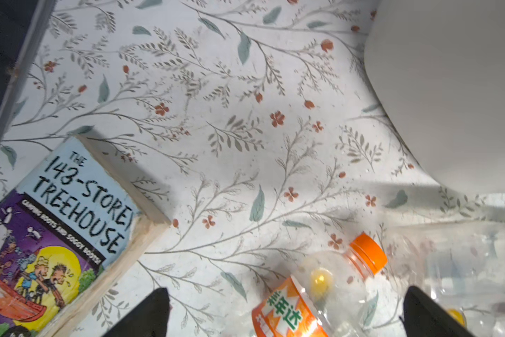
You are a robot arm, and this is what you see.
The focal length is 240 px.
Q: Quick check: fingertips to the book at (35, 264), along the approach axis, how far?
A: 8.7 centimetres
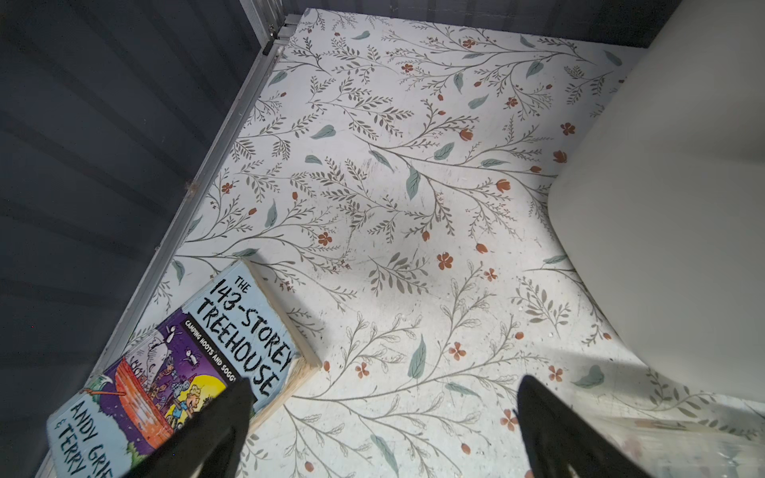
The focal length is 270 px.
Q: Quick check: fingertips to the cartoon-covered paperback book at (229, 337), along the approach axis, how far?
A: 11.5 centimetres
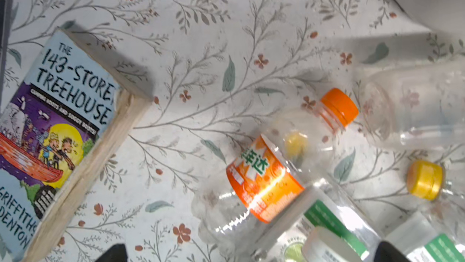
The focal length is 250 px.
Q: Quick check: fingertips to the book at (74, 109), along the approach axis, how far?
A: 17.1 centimetres
